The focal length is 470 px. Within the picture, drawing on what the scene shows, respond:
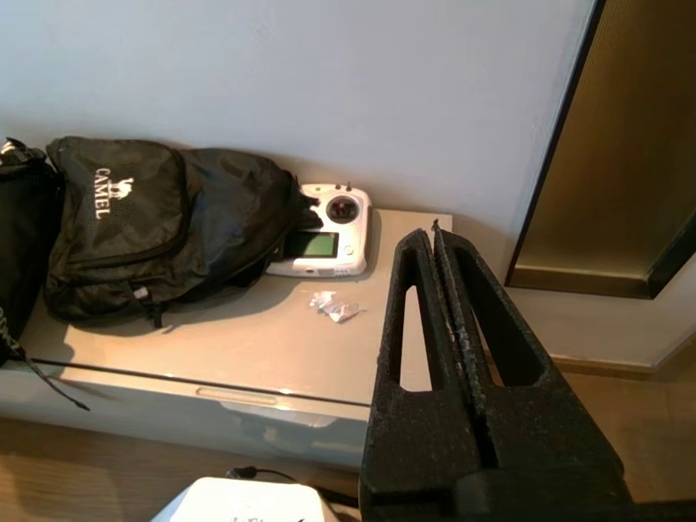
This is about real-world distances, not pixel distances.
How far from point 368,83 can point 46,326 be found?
61.2 cm

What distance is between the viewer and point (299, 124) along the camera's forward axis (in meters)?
0.69

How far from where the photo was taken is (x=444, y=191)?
0.76m

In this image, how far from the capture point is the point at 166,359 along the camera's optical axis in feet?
2.29

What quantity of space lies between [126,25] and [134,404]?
55.2cm

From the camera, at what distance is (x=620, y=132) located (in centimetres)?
60.0

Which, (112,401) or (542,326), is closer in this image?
(112,401)

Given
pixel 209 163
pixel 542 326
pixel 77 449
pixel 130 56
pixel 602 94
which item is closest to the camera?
pixel 602 94

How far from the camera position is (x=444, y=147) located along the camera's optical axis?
0.68 meters

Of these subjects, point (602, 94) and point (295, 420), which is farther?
point (295, 420)

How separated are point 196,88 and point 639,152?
625 millimetres

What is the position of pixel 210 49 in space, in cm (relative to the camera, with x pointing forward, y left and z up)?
(60.8, 17.6, 27.2)

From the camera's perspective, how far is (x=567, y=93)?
0.55 metres

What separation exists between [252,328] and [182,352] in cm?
10.8

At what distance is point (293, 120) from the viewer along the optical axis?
26.88 inches

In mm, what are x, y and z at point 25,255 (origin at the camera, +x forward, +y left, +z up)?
(688, 463, 8)

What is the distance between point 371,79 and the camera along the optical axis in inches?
23.52

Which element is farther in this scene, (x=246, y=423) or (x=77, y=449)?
(x=77, y=449)

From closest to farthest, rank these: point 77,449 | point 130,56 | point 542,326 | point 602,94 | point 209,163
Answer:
point 602,94 < point 130,56 < point 209,163 < point 542,326 < point 77,449

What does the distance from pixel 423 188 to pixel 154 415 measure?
0.59m

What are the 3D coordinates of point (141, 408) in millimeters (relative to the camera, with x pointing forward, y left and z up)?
(777, 338, -242)

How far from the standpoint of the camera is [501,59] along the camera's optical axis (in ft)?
1.76

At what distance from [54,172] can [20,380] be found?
330 mm
